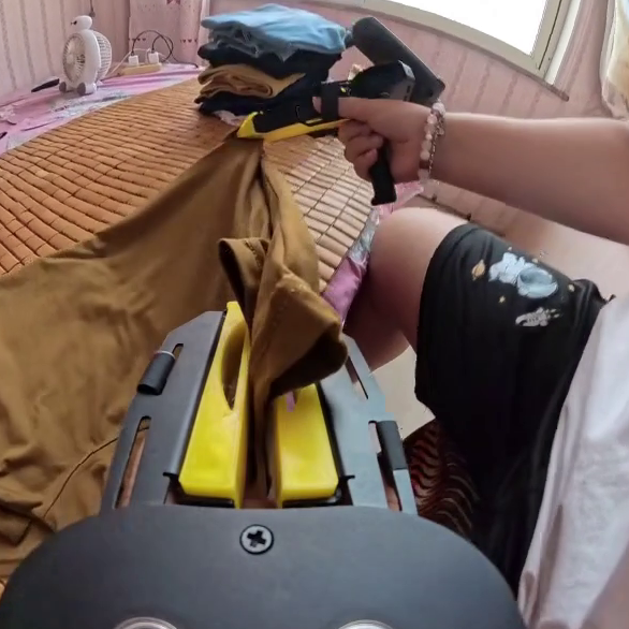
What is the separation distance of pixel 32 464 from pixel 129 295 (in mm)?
191

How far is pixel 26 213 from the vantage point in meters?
0.319

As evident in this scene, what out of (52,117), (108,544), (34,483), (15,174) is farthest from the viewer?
(52,117)

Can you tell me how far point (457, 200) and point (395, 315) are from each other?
4.986 ft

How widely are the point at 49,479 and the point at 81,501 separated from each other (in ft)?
0.121

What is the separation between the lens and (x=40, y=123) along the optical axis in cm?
53.2

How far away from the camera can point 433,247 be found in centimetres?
34.9

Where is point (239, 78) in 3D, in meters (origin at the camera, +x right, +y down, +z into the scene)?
(-0.145, -0.511, 0.521)

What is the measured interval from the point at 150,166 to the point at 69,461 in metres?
0.471

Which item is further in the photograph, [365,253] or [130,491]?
[365,253]

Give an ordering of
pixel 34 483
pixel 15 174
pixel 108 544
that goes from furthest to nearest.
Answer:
pixel 15 174
pixel 34 483
pixel 108 544

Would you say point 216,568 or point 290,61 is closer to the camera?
point 216,568

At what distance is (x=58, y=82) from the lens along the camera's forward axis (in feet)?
2.630

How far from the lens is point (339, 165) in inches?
21.64

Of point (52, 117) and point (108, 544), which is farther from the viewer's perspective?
point (52, 117)

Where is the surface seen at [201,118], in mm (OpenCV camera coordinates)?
(-263, -479, 607)

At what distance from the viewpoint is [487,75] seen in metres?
1.041

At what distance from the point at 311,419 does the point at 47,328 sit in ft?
1.021

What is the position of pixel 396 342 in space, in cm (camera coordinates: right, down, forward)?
(14.1, 4.9, 51.2)

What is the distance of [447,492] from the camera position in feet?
0.883

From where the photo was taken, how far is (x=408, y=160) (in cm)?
26.1

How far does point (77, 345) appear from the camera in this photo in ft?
0.774

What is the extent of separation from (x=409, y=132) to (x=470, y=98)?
1447 mm
